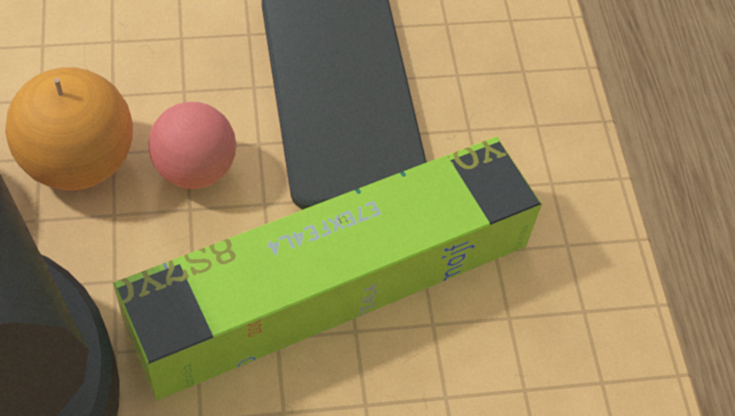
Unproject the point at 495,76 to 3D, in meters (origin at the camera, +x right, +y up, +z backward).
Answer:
(0.070, 0.072, -0.613)

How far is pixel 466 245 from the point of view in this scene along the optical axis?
52.1cm

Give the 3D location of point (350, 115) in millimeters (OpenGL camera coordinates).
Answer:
(-9, 48, -583)

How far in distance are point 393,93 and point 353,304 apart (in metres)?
0.132

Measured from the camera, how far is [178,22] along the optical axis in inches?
24.37

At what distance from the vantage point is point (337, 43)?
608mm

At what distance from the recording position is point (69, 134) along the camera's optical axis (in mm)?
515

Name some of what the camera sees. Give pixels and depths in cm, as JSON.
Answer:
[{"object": "ball", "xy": [191, 145], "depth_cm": 52.9}]

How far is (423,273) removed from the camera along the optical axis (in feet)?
1.718

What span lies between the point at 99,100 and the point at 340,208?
0.125m

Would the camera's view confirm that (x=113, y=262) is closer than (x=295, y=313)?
No

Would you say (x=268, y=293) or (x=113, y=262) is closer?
(x=268, y=293)

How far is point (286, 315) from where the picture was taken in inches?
19.32

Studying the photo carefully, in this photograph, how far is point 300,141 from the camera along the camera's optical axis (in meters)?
0.572

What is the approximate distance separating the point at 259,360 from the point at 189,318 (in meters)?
0.051

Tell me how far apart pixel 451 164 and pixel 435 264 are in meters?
0.049

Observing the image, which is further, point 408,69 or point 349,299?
point 408,69

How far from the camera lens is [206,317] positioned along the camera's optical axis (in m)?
0.479
